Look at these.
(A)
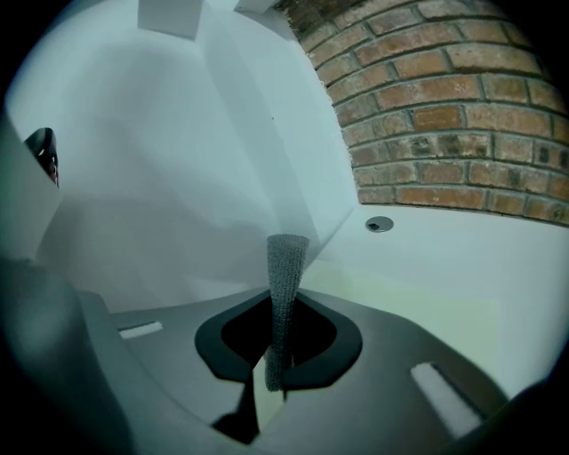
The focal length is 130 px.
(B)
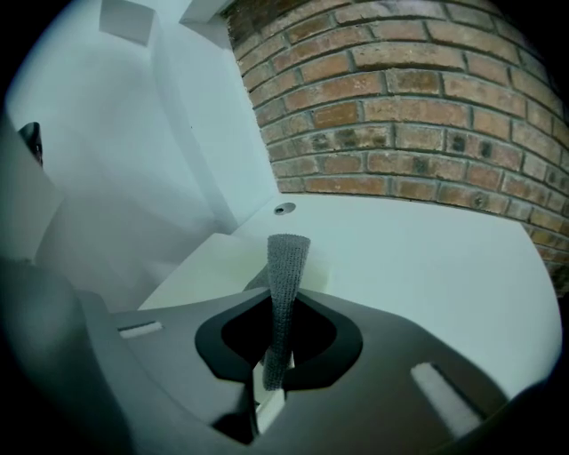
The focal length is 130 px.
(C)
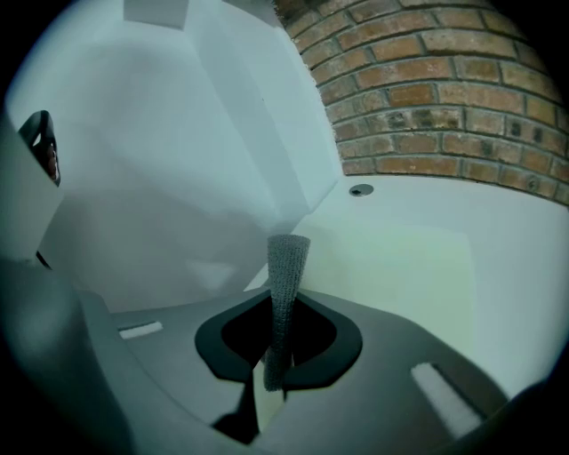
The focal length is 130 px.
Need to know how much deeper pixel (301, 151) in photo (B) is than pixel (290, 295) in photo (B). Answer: 25.5 centimeters
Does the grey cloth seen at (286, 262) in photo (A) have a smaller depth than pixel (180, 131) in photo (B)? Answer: yep
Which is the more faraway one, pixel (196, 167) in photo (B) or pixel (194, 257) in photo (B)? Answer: pixel (196, 167) in photo (B)
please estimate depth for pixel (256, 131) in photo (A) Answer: 25.6 centimeters
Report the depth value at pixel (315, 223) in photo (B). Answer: 30.2 centimeters
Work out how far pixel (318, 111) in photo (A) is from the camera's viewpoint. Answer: 26.3 centimeters
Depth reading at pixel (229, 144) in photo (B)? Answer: 32.5 centimeters
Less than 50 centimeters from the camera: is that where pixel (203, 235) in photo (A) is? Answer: yep
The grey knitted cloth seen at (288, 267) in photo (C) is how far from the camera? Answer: 8.5 centimeters
